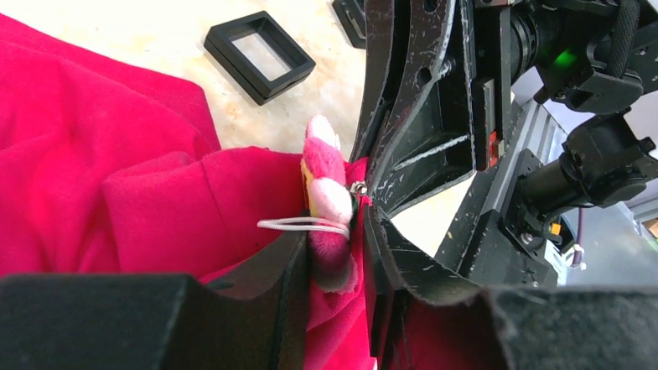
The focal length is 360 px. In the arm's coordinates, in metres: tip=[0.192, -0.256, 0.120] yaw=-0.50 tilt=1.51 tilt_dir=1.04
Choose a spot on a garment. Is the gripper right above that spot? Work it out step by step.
Garment: at (127, 114)
Going straight down, the gripper lands at: (247, 288)
Error right in the picture ≈ -0.095 m
Error up in the picture ≈ 0.067 m
Picture right, in the arm's axes = (cos(yaw), sin(yaw)) = (cos(-0.50), sin(-0.50)) = (0.878, -0.479)
Picture up, in the arm's axes = (-sin(yaw), cos(yaw)) = (0.479, 0.878)
Move = error right × picture right + error up × picture up = -0.095 × (0.878, -0.479) + 0.067 × (0.479, 0.878) = (-0.051, 0.104) m
Goal = tip + move = (0.192, -0.256) + (-0.051, 0.104) = (0.141, -0.152) m
Distance to move = √((-0.051)² + 0.104²) = 0.116 m
Lined up (within 0.02 m)? 0.116 ≥ 0.02, so no
